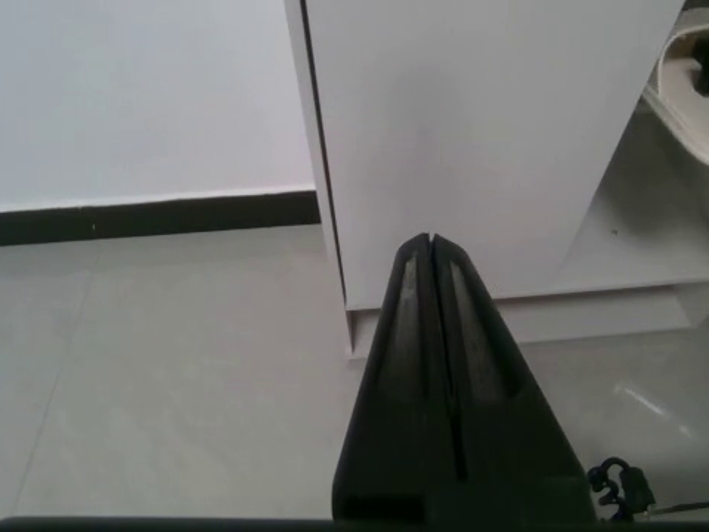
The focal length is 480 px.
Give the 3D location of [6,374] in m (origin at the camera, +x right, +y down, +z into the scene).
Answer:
(-0.438, 0.138, 0.637)

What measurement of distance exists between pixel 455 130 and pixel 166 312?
0.495 m

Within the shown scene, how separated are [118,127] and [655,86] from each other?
57.9 centimetres

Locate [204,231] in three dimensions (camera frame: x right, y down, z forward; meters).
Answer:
(-0.223, -0.051, 0.740)

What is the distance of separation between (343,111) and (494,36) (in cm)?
10.4

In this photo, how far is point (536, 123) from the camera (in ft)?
1.109

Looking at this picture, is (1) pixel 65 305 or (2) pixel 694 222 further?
(1) pixel 65 305

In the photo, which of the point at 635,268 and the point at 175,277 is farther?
the point at 175,277

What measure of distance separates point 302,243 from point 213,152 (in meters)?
0.177

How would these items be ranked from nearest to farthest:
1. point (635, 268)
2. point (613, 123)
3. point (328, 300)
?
point (613, 123) → point (635, 268) → point (328, 300)

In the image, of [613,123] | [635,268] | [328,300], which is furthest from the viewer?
[328,300]

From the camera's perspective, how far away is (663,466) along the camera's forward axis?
1.731ft

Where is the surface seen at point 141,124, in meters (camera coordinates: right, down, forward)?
(-0.261, -0.173, 0.613)

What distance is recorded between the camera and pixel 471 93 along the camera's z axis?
0.317 metres

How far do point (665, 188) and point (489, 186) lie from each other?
0.347 metres

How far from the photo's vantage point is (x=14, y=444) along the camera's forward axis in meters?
0.588

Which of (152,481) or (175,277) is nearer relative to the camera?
(152,481)

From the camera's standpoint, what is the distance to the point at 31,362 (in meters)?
0.644

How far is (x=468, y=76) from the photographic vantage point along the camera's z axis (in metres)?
0.306

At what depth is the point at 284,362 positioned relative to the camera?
626mm

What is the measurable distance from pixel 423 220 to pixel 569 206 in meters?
0.128

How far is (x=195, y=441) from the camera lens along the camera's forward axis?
0.576 meters

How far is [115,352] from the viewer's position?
25.46 inches
